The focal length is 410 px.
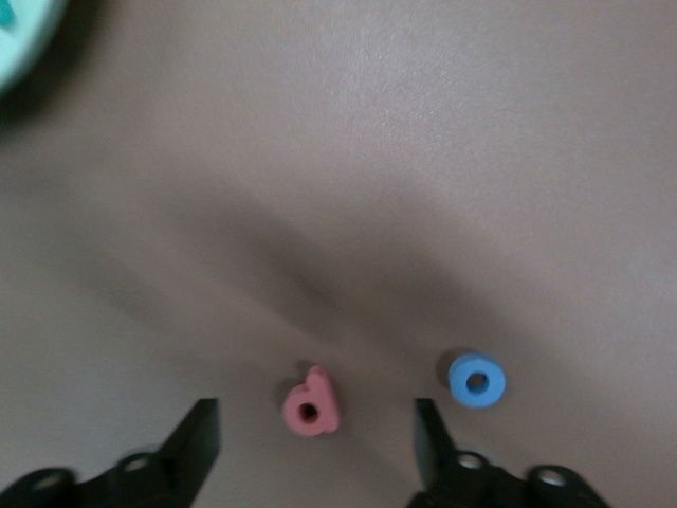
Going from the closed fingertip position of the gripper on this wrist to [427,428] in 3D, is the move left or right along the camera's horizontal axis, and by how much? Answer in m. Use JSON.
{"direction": "right", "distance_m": 0.038}

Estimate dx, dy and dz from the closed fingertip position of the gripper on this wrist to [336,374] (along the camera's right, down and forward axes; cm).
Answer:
(0.8, -0.5, 3.8)

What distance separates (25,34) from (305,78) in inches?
4.17

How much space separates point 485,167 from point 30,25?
0.607 feet

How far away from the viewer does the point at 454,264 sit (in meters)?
0.184

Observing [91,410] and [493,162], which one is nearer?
[493,162]

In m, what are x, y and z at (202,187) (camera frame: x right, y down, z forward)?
(-0.063, -0.032, 0.186)

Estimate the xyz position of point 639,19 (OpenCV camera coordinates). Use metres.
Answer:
(0.113, -0.091, 0.155)

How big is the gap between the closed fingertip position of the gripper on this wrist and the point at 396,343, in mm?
52

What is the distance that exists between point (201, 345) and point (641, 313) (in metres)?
0.206

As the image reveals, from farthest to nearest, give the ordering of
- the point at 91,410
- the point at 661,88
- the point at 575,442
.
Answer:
the point at 91,410 > the point at 575,442 > the point at 661,88

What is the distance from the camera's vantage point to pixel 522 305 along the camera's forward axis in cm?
18.5

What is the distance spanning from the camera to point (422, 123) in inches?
6.74

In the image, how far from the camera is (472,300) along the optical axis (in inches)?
7.36

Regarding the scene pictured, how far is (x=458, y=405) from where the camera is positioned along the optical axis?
0.200m

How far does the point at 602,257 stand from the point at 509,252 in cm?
4.0

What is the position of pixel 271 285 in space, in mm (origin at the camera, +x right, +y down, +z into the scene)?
(-33, 13, 194)

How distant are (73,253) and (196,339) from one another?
7.3cm

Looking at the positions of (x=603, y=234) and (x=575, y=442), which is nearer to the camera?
(x=603, y=234)

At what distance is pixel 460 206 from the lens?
178 mm

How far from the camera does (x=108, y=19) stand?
0.172m

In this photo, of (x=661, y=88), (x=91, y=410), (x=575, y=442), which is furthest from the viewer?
(x=91, y=410)

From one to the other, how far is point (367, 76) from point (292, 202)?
6.2 cm

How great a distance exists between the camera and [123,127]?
18.3cm

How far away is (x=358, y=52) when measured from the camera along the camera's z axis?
6.58 inches

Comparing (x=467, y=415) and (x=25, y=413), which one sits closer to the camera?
(x=467, y=415)

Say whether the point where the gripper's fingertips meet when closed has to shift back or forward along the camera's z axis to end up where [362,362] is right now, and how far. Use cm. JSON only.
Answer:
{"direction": "forward", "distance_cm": 3.5}
